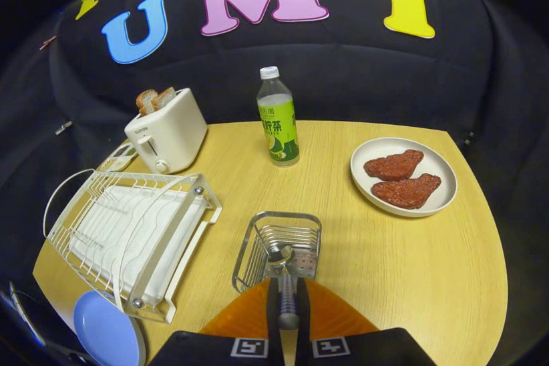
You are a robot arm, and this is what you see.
Width-wise, the green-labelled bottle located at column 277, row 119 comes in at 6.0 cm.
